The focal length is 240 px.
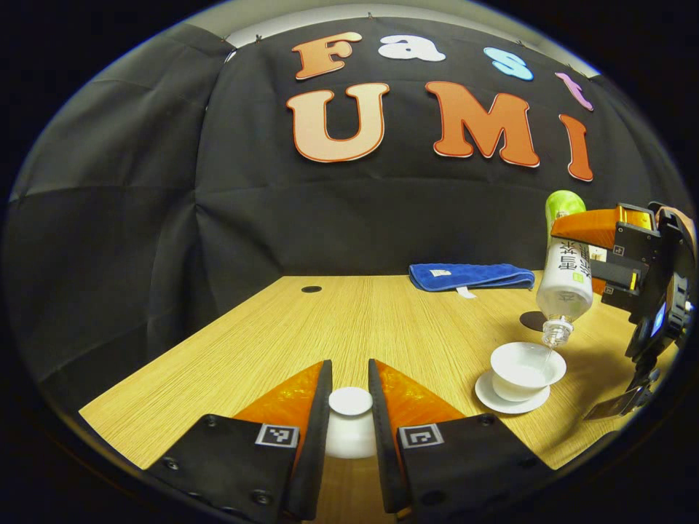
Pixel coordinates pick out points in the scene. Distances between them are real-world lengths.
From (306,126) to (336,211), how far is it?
12.61 inches

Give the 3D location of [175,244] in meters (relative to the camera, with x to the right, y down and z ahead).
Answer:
(-0.496, -0.062, 0.527)

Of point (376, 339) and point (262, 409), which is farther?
point (376, 339)

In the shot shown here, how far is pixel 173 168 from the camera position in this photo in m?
0.48

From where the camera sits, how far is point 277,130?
0.58 metres

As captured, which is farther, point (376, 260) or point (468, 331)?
point (376, 260)

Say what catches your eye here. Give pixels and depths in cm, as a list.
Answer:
- white teacup lid [350, 421]: 8.5 cm
- dark round coaster [534, 320]: 33.3 cm
- table [347, 320]: 42.8 cm
- folded blue cloth [471, 276]: 58.5 cm

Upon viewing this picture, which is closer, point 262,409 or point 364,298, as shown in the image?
point 262,409

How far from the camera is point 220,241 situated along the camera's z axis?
66.3cm

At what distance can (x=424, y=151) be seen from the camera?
0.58m

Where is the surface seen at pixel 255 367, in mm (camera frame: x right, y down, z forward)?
(-123, 157, 261)

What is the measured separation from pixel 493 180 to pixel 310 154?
54.9 cm

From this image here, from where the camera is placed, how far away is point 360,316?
44.7 centimetres

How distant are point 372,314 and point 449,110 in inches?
27.14

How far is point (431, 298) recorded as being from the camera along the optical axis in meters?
0.54

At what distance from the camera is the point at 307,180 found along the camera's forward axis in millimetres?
637

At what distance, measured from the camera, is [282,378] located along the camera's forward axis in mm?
241

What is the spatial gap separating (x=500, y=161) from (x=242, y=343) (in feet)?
2.69
